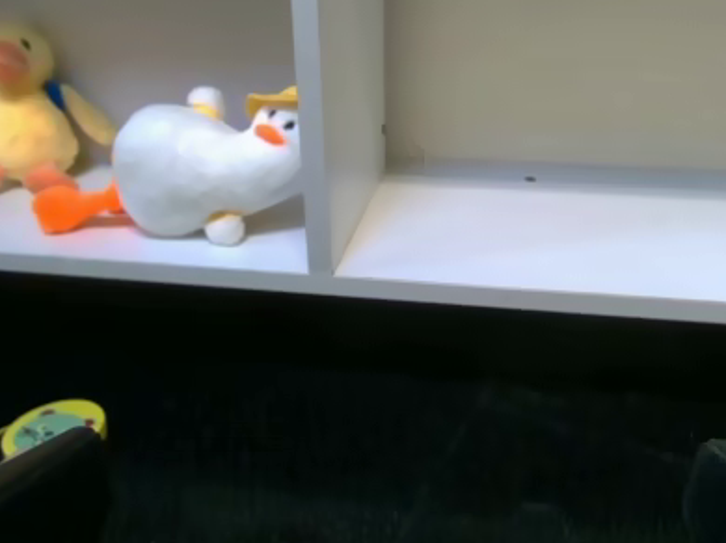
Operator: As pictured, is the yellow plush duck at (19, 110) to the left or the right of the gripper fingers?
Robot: left
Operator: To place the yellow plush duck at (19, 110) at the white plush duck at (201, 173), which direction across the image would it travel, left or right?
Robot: right
